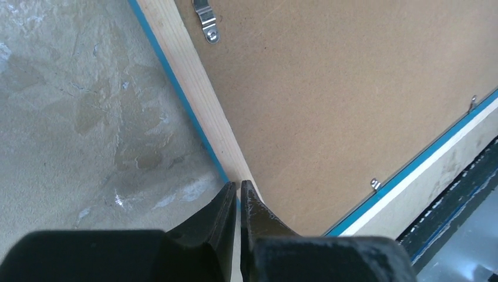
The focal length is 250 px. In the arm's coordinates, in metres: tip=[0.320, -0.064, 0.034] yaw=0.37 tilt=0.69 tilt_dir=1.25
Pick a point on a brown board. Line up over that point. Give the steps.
Brown board: pixel (346, 79)
Spot straight below the gripper: (232, 179)
Gap right in the image ≈ 0.096 m
Gap up in the image ≈ 0.057 m
Image right, in the arm's axes = (cos(yaw), sin(yaw)) = (cos(0.37), sin(0.37)) = (0.932, 0.362)
Image up, in the arm's axes = (-sin(yaw), cos(yaw)) = (-0.362, 0.932)
Move = gap right × image right + gap up × image up = 0.096 × (0.932, 0.362) + 0.057 × (-0.362, 0.932) = (0.069, 0.088) m
New position = tip + move = (0.320, -0.064) + (0.069, 0.088) = (0.389, 0.024) m
Length of the move = √(0.069² + 0.088²) = 0.112 m
Lined up to begin with (within 0.02 m)? 0.112 ≥ 0.02, so no
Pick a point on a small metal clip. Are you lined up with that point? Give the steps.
Small metal clip: pixel (208, 19)
Spot straight below the gripper: (232, 179)
Gap right in the image ≈ -0.010 m
Gap up in the image ≈ 0.091 m
Image right, in the arm's axes = (cos(yaw), sin(yaw)) = (cos(0.37), sin(0.37)) = (0.932, 0.362)
Image up, in the arm's axes = (-sin(yaw), cos(yaw)) = (-0.362, 0.932)
Move = gap right × image right + gap up × image up = -0.010 × (0.932, 0.362) + 0.091 × (-0.362, 0.932) = (-0.042, 0.081) m
New position = tip + move = (0.320, -0.064) + (-0.042, 0.081) = (0.278, 0.017) m
Length of the move = √((-0.042)² + 0.081²) = 0.091 m
Lined up (within 0.02 m)? 0.091 ≥ 0.02, so no
